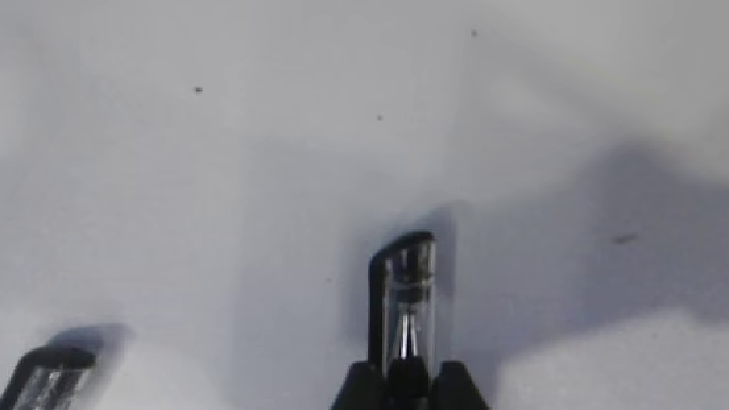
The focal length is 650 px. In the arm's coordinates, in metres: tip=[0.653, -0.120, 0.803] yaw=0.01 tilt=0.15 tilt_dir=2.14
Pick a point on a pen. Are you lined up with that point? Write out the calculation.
Pen: at (410, 311)
Where the gripper would land: (405, 366)
Gap right in the image ≈ 0.001 m
Gap up in the image ≈ 0.014 m
Image right, in the arm's axes = (cos(yaw), sin(yaw)) = (cos(0.01), sin(0.01)) = (1.000, 0.010)
Image up, in the arm's axes = (-sin(yaw), cos(yaw)) = (-0.010, 1.000)
Move = gap right · image right + gap up · image up = 0.001 · (1.000, 0.010) + 0.014 · (-0.010, 1.000) = (0.001, 0.014) m
Target = tip + move = (0.653, -0.120) + (0.001, 0.014) = (0.654, -0.106) m
Length of the move = √(0.001² + 0.014²) = 0.014 m
Lined up (within 0.02 m)? 0.014 < 0.02, so yes
